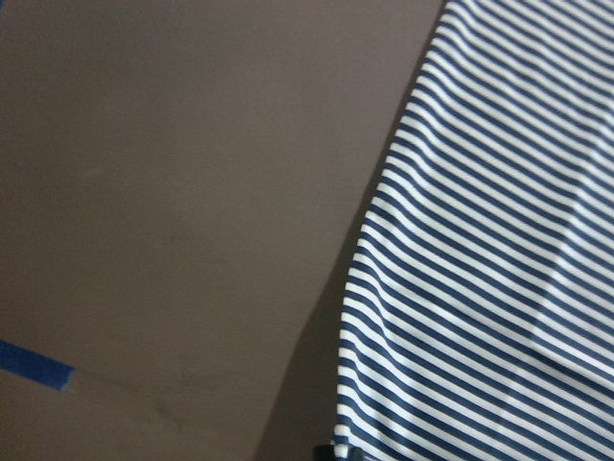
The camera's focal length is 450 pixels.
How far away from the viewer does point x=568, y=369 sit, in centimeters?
19.1 centimeters, roughly.
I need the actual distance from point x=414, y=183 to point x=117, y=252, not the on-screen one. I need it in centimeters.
Looks like 12.7 centimeters.
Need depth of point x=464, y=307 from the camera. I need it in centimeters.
That's 19.0 centimeters.
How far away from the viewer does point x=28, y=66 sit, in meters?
0.184 meters, roughly.
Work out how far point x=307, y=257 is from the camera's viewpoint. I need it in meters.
It's 0.186 meters away.
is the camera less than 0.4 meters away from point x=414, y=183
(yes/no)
yes
